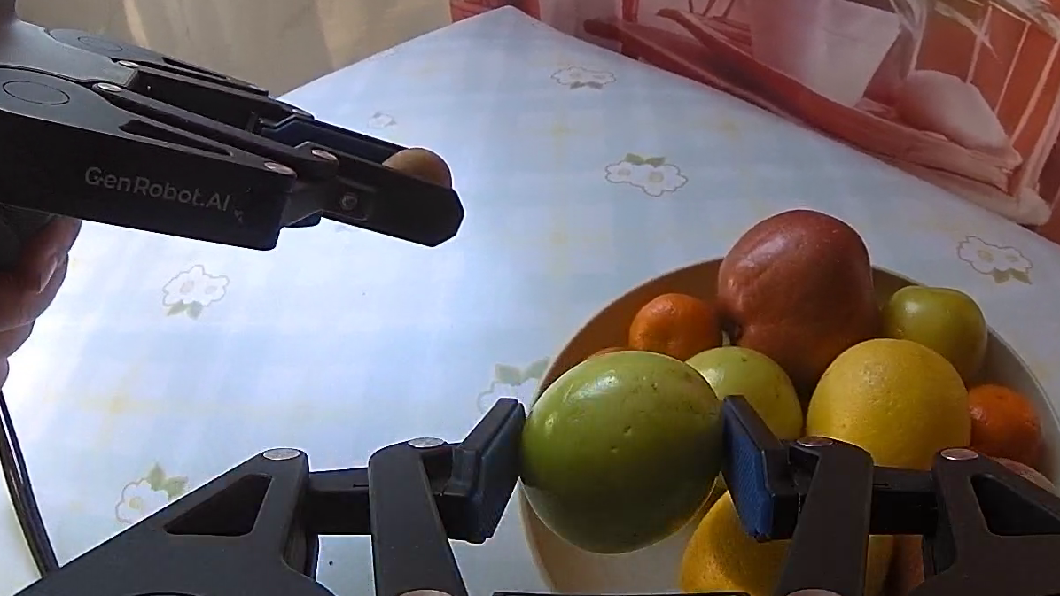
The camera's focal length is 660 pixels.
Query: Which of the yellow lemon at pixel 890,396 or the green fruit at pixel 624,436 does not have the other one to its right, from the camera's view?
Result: the yellow lemon
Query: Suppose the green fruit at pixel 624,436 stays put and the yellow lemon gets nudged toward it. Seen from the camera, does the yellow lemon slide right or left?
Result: left
